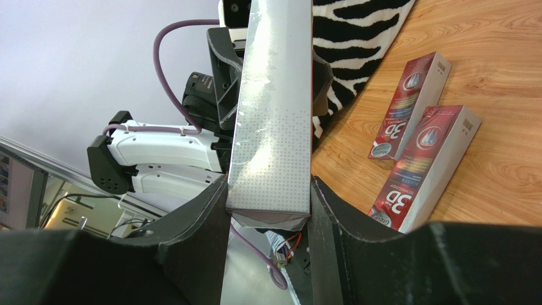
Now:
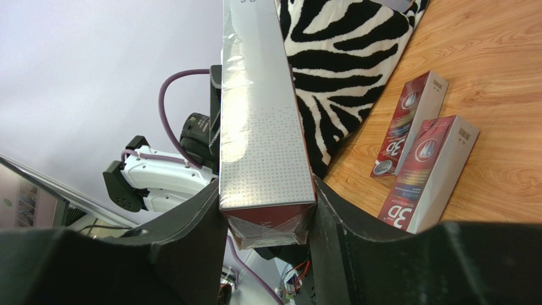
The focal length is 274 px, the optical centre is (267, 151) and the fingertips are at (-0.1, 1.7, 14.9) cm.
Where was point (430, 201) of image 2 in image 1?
[430, 189]
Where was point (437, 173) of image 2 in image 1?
[438, 163]
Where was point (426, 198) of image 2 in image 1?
[426, 186]
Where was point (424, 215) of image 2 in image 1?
[423, 203]
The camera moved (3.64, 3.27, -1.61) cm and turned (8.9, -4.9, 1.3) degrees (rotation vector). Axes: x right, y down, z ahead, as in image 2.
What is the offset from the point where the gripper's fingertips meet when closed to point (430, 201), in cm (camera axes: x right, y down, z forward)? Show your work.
In image 1: (430, 189)
Lens distortion: small
Without the rotation = (430, 189) rotated by (-8.9, 4.9, -1.3) degrees = (472, 233)
Shift in x = 472 - 430 = 42 px
Pixels from centre = 472 - 267 = 205 px
Depth = (focal length * move right - pixels from centre * move ahead) / shift = (274 * 3.64 - 205 * (-1.61)) / 42 = (997.36 - (-330.05)) / 42 = 1327.41 / 42 = 31.6 cm
Right of the camera ~ 19.0 cm
Down from the camera ~ 5.8 cm
Offset = (right, down, depth) - fingertips = (19.0, 5.8, 31.6) - (-0.1, 1.7, 14.9) = (19.1, 4.1, 16.7) cm
Is that point where the fingertips would close? no
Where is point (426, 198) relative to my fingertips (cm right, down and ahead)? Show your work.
In image 1: (426, 186)
Lens distortion: small
Without the rotation = (426, 186) rotated by (-8.9, 4.9, -1.3) degrees = (466, 230)
Shift in x = 466 - 426 = 40 px
Pixels from centre = 466 - 267 = 199 px
Depth = (focal length * move right - pixels from centre * move ahead) / shift = (274 * 3.64 - 199 * (-1.61)) / 40 = (997.36 - (-320.39)) / 40 = 1317.75 / 40 = 32.9 cm
Right of the camera ~ 19.2 cm
Down from the camera ~ 5.7 cm
Offset = (right, down, depth) - fingertips = (19.2, 5.7, 32.9) - (-0.1, 1.7, 14.9) = (19.3, 4.0, 18.0) cm
Is that point where the fingertips would close? no
